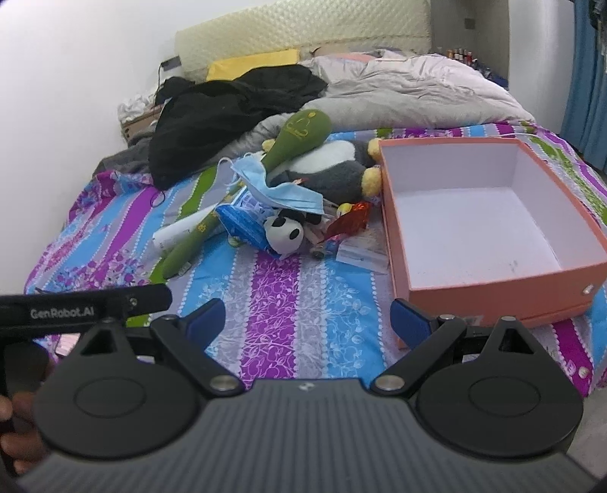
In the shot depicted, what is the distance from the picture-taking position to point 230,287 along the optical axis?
448 millimetres

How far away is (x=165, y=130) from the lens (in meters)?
0.726

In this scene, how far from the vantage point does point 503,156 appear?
45.2 cm

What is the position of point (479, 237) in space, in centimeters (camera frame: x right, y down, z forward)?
(29.4, 0.0, 41.8)

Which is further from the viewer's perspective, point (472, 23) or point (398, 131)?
point (472, 23)

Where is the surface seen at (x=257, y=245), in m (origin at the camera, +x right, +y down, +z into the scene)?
(-0.088, 0.013, 0.495)

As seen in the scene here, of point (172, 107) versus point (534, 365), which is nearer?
point (534, 365)

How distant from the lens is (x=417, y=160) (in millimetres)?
497

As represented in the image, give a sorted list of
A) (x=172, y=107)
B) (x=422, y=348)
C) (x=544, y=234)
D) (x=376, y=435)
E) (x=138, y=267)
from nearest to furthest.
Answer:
(x=376, y=435), (x=422, y=348), (x=544, y=234), (x=138, y=267), (x=172, y=107)

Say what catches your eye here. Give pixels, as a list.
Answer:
- flat clear packet (360, 252)

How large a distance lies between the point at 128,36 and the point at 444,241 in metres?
2.567

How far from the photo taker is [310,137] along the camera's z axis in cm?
51.1

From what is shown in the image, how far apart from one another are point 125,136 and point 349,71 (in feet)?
5.572

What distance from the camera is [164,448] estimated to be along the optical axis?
1.47 inches

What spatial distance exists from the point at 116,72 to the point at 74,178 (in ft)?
3.040

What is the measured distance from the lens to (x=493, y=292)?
9.02 inches

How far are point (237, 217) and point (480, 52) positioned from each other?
7.315 feet

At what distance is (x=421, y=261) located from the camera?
40.9cm
